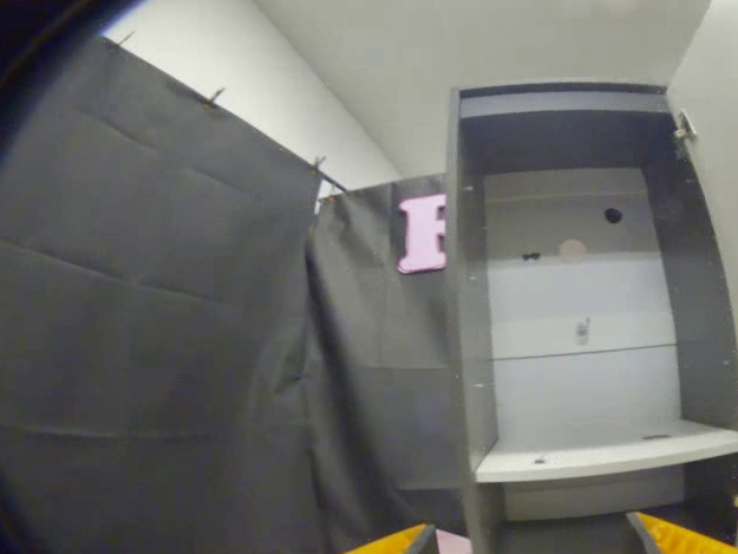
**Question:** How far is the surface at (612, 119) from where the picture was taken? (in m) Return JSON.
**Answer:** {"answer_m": 0.483}

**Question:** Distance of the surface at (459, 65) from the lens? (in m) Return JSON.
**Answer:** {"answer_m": 1.972}

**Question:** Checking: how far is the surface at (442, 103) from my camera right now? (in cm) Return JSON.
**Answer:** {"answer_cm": 232.0}

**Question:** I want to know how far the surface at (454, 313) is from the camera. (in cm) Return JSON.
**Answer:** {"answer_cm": 41.3}

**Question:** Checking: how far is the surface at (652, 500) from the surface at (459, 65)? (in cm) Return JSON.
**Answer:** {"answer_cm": 250.0}

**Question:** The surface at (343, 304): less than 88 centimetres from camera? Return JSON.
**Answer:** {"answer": false}

